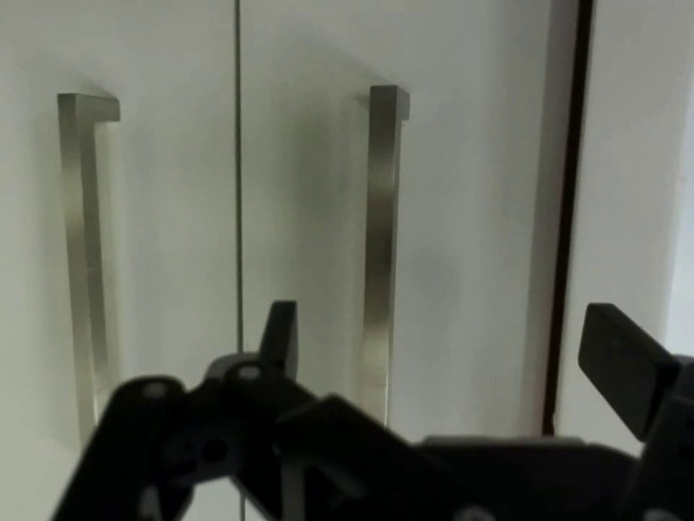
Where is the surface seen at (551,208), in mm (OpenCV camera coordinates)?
(92, -23, 240)

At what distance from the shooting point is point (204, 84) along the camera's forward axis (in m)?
0.287

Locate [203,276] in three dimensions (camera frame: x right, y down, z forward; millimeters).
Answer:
(-82, 9, 302)

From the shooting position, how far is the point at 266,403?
103 millimetres

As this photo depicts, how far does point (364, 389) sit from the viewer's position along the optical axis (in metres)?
0.251

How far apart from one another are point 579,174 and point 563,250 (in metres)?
0.037

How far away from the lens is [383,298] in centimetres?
24.3

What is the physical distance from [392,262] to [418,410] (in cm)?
8.6

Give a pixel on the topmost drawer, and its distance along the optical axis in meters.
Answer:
[473,216], 0.252 meters

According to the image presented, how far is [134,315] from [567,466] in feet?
0.929

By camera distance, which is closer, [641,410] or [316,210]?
[641,410]

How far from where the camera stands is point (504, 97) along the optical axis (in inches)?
9.53

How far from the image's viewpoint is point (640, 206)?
213mm

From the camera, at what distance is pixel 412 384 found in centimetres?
27.3

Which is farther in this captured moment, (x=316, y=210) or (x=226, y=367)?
(x=316, y=210)

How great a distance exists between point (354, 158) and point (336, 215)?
0.099 ft

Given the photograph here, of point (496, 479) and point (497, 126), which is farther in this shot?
point (497, 126)

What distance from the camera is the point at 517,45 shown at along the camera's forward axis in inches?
9.38
